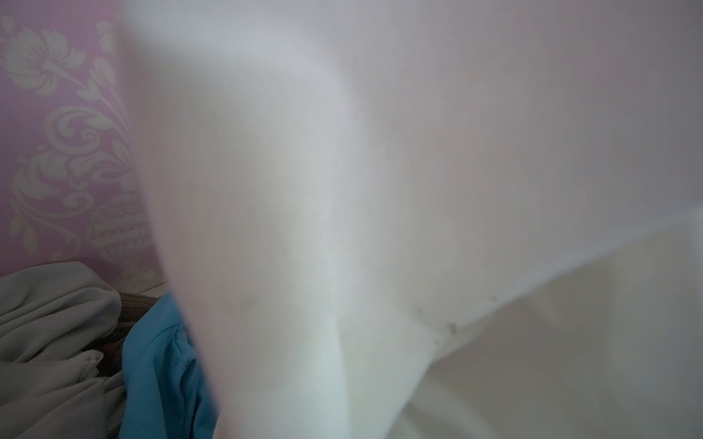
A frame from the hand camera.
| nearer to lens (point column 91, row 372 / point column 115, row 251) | point column 91, row 372 |
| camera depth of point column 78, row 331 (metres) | 0.213 |
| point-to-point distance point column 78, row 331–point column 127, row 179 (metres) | 0.149 |
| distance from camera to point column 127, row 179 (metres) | 0.279 |
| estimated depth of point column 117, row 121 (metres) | 0.245 |
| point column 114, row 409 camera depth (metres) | 0.172 |
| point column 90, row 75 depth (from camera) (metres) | 0.214 |
